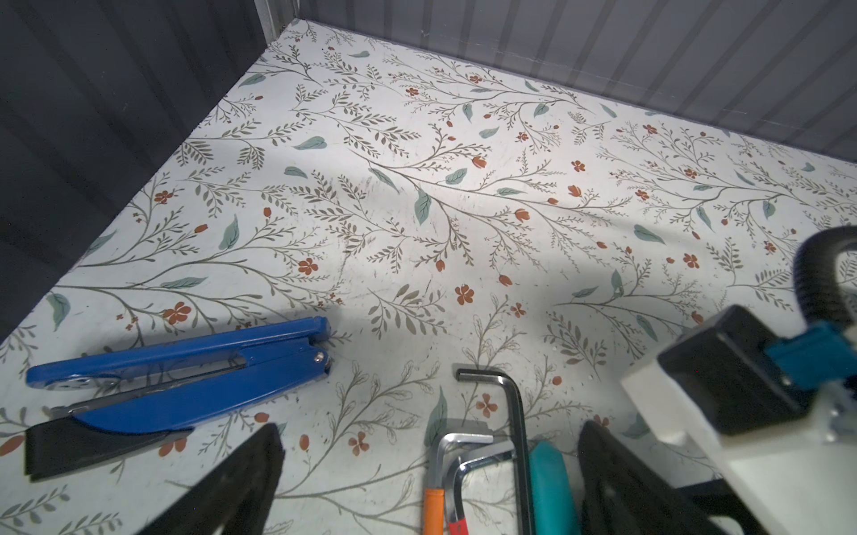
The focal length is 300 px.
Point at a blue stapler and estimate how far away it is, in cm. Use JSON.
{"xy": [233, 368], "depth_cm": 18.5}
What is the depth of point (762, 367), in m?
0.095
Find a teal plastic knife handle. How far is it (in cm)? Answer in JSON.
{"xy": [551, 489], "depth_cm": 18.2}
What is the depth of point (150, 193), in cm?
25.5
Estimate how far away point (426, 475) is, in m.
0.186
